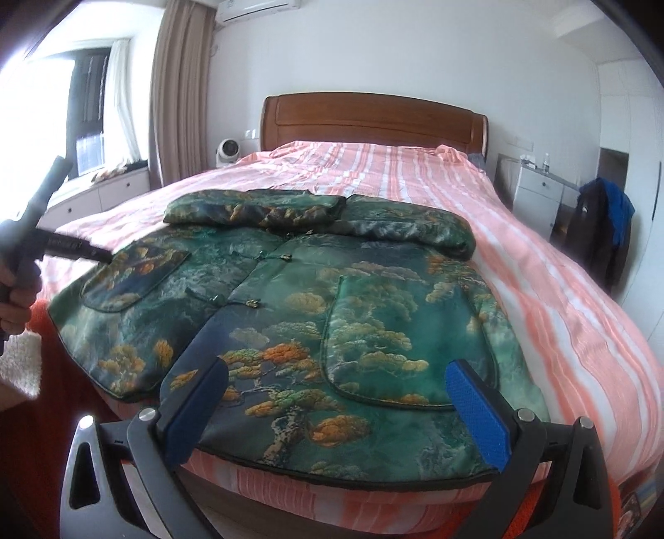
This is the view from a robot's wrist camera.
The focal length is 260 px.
what's the real distance the green padded jacket at (316, 307) to the point at (265, 135) Answer: About 2.13 meters
How far into the scene is the green padded jacket at (316, 307), counting from the camera? Answer: About 0.23 meters
If I'm looking through this camera, how far away is the point at (337, 173)? Answer: About 1.15 meters
Which one is deeper in the image, the point at (336, 264) or the point at (474, 93)? Answer: The point at (474, 93)
Length of the straight line joining the point at (336, 264) and the point at (512, 100)? Answer: About 2.30 meters
Which one's further back, the point at (430, 364) or the point at (337, 80)? Answer: The point at (337, 80)
